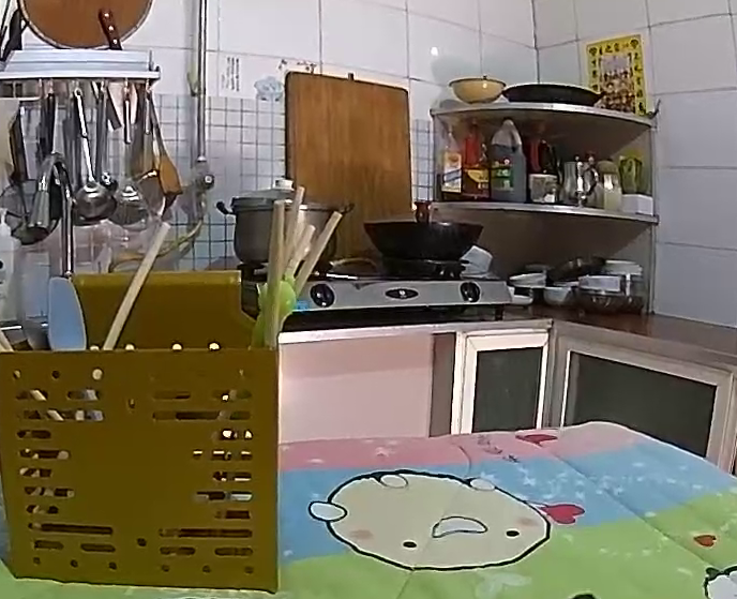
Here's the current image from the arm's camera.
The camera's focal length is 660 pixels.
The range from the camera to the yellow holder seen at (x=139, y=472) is 31.2 cm.
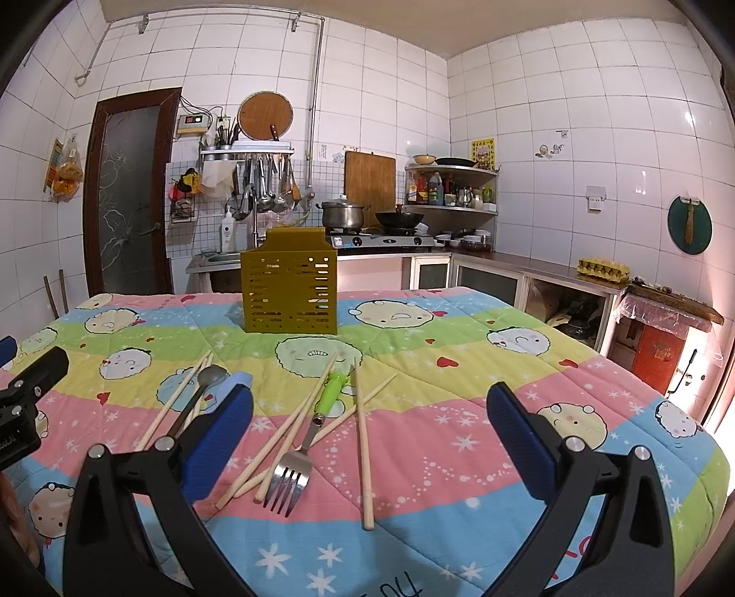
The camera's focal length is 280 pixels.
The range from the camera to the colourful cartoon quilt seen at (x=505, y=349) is 35.9 cm.
